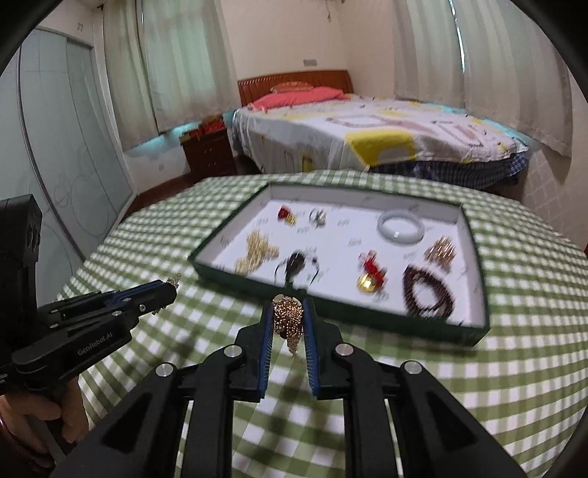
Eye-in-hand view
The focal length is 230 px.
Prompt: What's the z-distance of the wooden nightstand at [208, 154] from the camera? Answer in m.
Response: approximately 1.915 m

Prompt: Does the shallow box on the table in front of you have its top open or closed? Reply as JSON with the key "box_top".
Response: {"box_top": "open"}

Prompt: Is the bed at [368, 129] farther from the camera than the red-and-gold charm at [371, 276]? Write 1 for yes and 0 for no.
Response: 1

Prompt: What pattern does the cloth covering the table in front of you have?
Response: It has a green and white checked pattern.

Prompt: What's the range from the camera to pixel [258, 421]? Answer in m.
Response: approximately 0.139 m

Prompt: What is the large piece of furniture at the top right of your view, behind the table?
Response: It is a bed with a wooden headboard.

